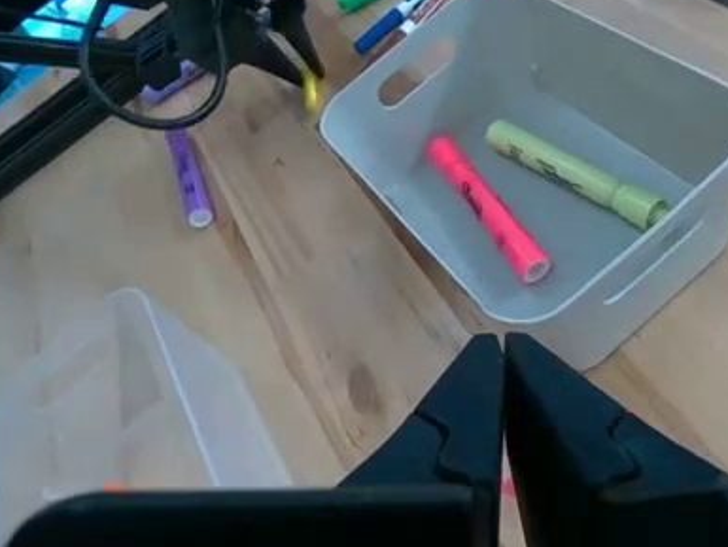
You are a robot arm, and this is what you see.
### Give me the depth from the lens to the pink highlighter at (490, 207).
34.2 centimeters

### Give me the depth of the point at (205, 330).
43.0 centimeters

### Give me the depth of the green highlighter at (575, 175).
32.5 centimeters

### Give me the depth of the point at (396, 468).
6.2 centimeters

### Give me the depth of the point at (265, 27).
45.2 centimeters

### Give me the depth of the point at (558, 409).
7.2 centimeters

